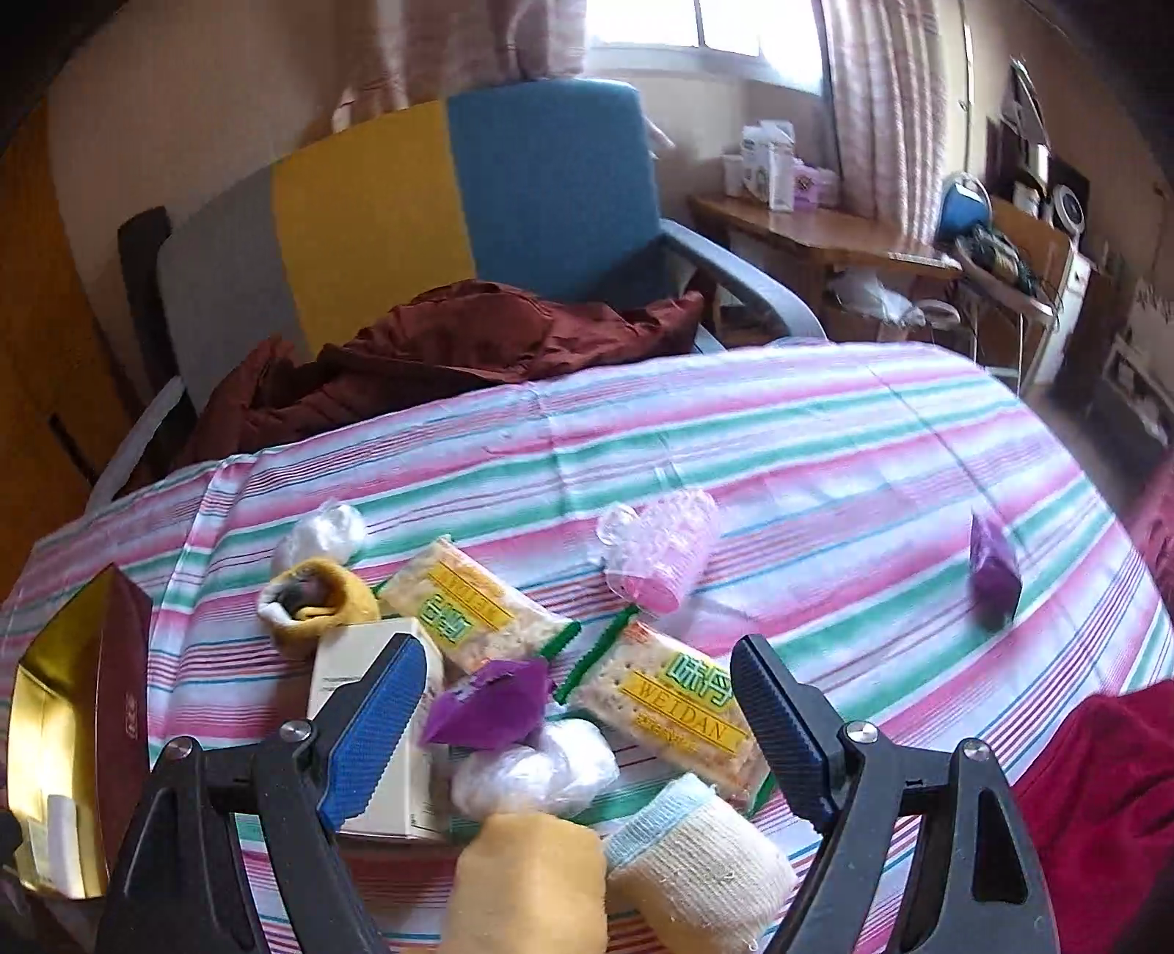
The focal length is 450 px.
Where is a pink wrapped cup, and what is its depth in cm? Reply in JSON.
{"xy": [661, 552], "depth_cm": 22.5}
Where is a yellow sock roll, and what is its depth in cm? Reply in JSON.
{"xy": [533, 880], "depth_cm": 10.4}
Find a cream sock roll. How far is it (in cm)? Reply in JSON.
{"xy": [697, 859], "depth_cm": 11.9}
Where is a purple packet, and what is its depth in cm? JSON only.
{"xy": [488, 704], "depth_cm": 15.7}
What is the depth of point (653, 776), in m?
0.178
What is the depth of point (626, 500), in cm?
29.4
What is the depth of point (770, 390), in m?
0.362
